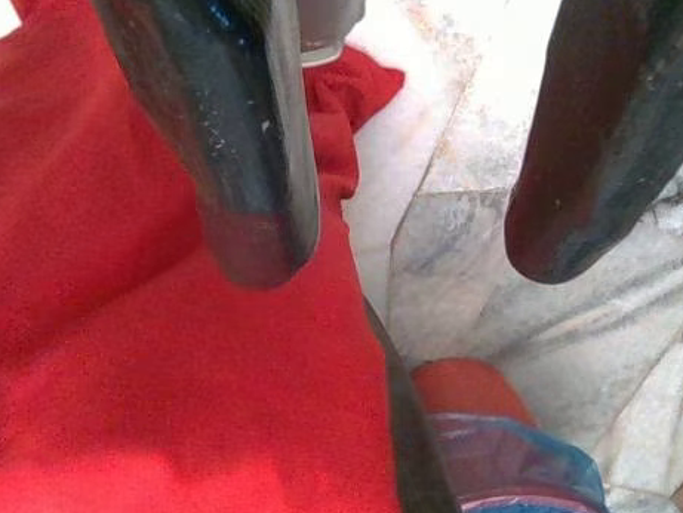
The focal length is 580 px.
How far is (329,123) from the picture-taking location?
0.493m

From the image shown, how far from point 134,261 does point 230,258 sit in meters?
0.182

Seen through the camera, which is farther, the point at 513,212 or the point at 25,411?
the point at 25,411

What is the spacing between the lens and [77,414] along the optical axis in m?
0.199

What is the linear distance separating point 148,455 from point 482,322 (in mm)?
627

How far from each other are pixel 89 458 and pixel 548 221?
0.170m

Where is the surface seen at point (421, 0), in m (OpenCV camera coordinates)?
(0.079, -0.254, 0.577)

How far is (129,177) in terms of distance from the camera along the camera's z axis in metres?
0.281

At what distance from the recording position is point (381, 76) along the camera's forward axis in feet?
1.959

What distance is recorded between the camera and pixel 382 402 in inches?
10.89

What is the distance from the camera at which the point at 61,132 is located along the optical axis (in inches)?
11.30

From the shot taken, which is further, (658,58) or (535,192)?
(535,192)

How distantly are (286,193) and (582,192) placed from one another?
0.126ft

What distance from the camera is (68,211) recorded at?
0.830ft

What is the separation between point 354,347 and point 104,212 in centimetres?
13.3

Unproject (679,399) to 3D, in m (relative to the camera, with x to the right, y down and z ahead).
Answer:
(0.507, 0.215, 0.847)

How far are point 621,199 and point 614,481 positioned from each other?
1019 millimetres

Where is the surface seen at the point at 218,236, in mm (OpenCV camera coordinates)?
(-18, -3, 85)

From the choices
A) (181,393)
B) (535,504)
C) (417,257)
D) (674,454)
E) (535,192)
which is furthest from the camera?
(674,454)

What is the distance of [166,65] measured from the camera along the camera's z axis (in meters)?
0.056

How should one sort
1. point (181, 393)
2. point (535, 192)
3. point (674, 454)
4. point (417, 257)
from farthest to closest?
1. point (674, 454)
2. point (417, 257)
3. point (181, 393)
4. point (535, 192)

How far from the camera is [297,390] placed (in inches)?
9.74
